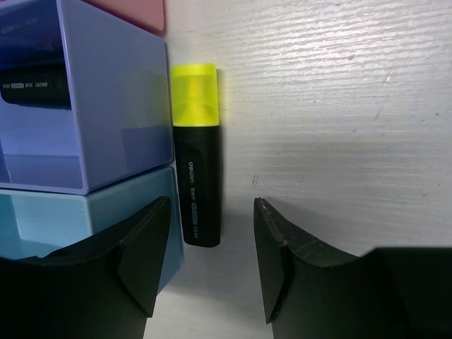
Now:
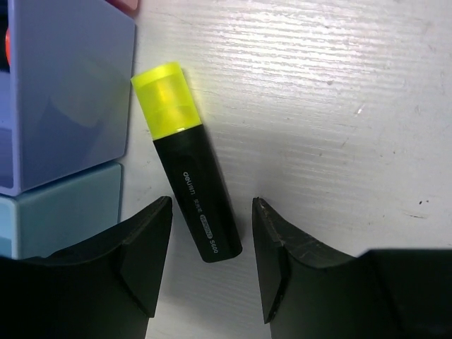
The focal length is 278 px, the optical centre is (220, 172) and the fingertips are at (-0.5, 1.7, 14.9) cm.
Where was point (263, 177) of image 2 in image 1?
[299, 163]
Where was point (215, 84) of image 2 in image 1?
[240, 83]
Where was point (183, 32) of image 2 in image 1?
[204, 43]
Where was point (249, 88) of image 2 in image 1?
[271, 80]
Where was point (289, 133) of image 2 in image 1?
[318, 115]
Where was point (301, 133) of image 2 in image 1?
[330, 113]
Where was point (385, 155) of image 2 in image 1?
[428, 119]
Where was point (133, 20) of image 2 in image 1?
[162, 39]
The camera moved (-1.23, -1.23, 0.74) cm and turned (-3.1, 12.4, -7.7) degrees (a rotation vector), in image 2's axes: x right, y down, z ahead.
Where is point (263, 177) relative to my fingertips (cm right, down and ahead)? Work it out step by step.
Same point in image 1: (299, 163)
Lens distortion: small
With the camera's turn undone = (299, 163) rotated by (3.1, -12.4, 7.7) degrees = (239, 155)
Parallax in x = 239 - 263 = -24 px
Pixels from centre = 239 - 220 = 19 px
Depth = (focal length · move right - pixels from centre · move ahead) / parallax = (278 · (-1.23) - 19 · 0.74) / (-24) = (-341.94 - 14.06) / (-24) = -356 / (-24) = 14.8 cm
Right of the camera = (x - centre x) · depth / focal length = (263 - 220) · 14.8 / 278 = 2.3 cm
Down from the camera = (y - centre y) · depth / focal length = (177 - 172) · 14.8 / 278 = 0.3 cm
Offset = (right, down, depth) - fingertips = (2.3, 0.3, 14.8) - (-0.5, 1.7, 14.9) = (2.8, -1.4, -0.1) cm
Between the fingers? maybe
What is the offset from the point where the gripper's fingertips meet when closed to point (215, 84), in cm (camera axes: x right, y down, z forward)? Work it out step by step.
Same point in image 1: (240, 83)
Lens distortion: small
With the camera's turn undone = (240, 83) rotated by (3.1, -12.4, 7.7) degrees = (193, 65)
Parallax in x = 193 - 215 = -22 px
Pixels from centre = 193 - 220 = -27 px
Depth = (focal length · move right - pixels from centre · move ahead) / parallax = (278 · (-1.23) - (-27) · 0.74) / (-22) = (-341.94 - (-19.98)) / (-22) = -321.96 / (-22) = 14.6 cm
Right of the camera = (x - centre x) · depth / focal length = (215 - 220) · 14.6 / 278 = -0.3 cm
Down from the camera = (y - centre y) · depth / focal length = (84 - 172) · 14.6 / 278 = -4.6 cm
Offset = (right, down, depth) - fingertips = (-0.3, -4.6, 14.6) - (-0.5, 1.7, 14.9) = (0.2, -6.3, -0.3) cm
Between the fingers? no
